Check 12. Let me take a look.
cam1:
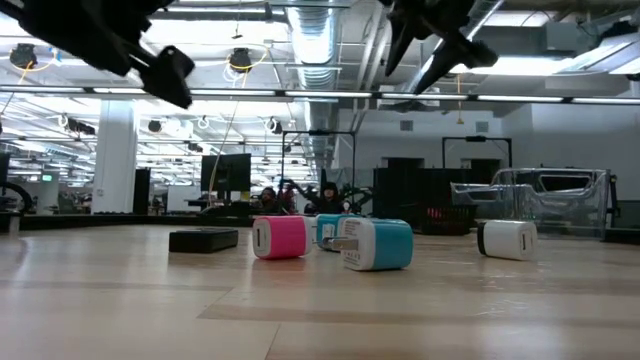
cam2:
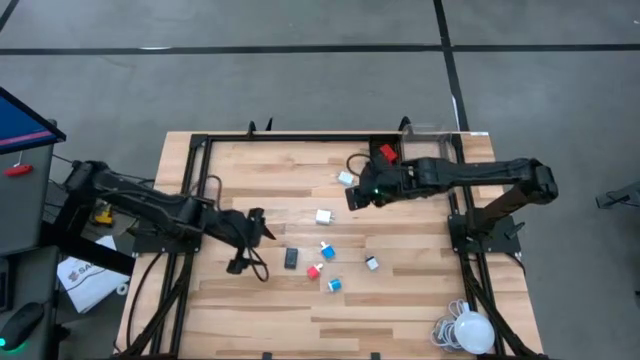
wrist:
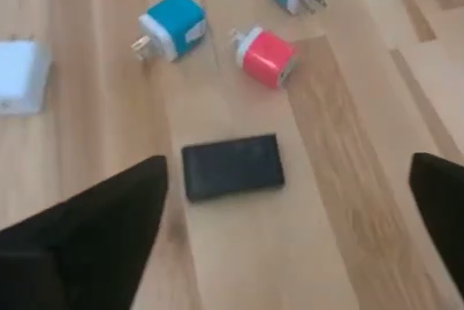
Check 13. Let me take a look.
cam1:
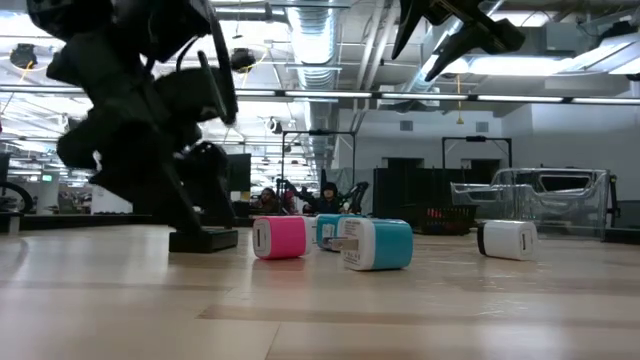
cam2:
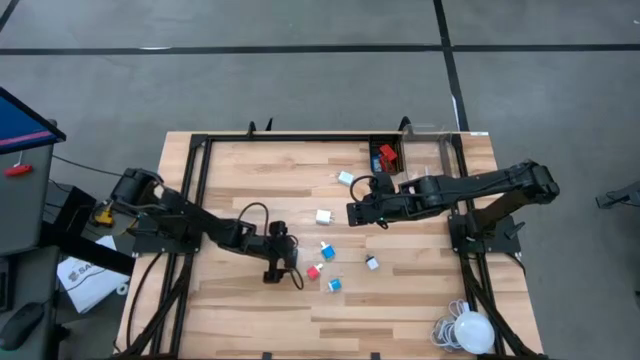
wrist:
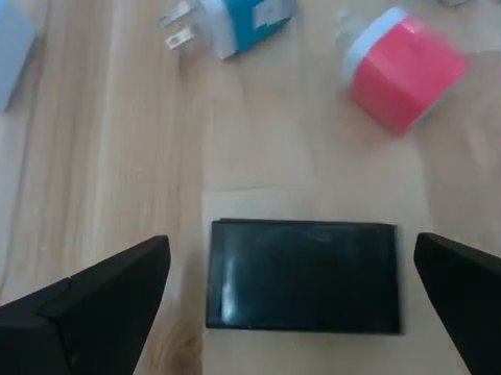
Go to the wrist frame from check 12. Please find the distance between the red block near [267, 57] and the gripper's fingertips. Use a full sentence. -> The distance separating the red block near [267, 57] from the fingertips is 15.7 cm.
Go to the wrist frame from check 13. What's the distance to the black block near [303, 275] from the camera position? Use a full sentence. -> The picture puts the black block near [303, 275] at a depth of 10.7 cm.
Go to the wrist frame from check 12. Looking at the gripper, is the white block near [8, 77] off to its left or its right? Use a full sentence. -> Aligning the TCP with the white block near [8, 77] requires a shift to the left.
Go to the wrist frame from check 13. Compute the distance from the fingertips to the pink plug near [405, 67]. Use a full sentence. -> Measured at the fingertips, my distance to the pink plug near [405, 67] is 7.2 cm.
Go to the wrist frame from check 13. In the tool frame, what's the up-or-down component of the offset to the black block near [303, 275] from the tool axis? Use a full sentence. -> The vertical component of the black block near [303, 275]'s offset from the gripper axis, in the wrist image, is 0.7 cm down.
